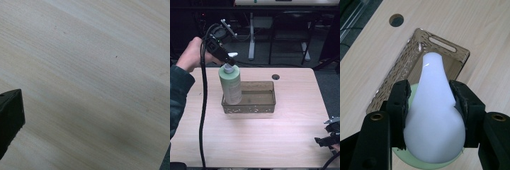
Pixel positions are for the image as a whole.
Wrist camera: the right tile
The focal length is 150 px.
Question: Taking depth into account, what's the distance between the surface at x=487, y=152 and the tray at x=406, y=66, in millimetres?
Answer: Taking depth into account, the surface at x=487, y=152 and the tray at x=406, y=66 are 408 millimetres apart.

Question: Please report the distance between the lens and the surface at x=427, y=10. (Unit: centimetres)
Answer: In camera coordinates, the surface at x=427, y=10 has a depth of 50.2 centimetres.

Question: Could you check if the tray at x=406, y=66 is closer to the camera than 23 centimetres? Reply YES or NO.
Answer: NO

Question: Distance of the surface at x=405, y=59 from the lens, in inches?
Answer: The depth of the surface at x=405, y=59 is 17.5 inches.

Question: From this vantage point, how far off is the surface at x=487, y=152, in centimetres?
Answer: The distance between the lens and the surface at x=487, y=152 is 7.2 centimetres.

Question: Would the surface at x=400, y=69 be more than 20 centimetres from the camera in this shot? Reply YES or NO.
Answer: YES

